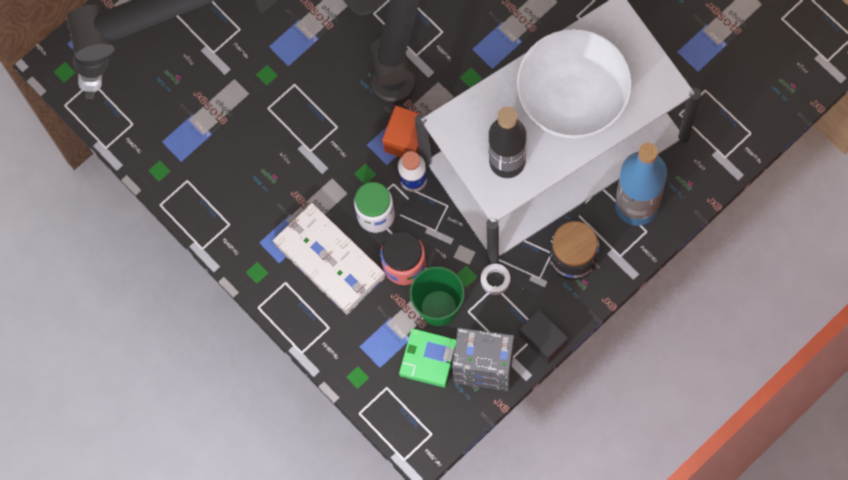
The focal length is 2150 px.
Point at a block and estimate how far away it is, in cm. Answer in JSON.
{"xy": [543, 336], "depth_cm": 360.0}
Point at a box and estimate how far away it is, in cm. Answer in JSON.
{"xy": [428, 358], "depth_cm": 362.7}
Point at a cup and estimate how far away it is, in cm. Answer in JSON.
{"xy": [437, 295], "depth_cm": 367.9}
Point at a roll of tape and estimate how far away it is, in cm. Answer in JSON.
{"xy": [495, 269], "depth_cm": 367.4}
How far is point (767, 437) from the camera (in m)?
3.83
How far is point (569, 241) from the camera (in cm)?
359.1
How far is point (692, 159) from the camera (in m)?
3.73
